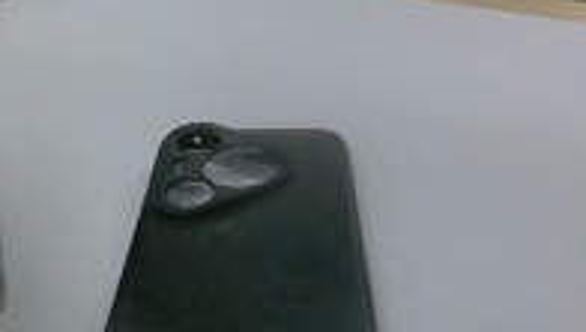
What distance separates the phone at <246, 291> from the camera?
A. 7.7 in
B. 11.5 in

A.

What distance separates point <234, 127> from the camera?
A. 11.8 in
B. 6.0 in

A.

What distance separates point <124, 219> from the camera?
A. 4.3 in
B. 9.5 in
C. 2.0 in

B.

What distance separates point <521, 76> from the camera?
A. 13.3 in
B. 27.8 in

A.

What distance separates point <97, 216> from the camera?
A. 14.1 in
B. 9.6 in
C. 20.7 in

B.

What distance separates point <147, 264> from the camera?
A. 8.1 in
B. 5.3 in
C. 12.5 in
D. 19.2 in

A.

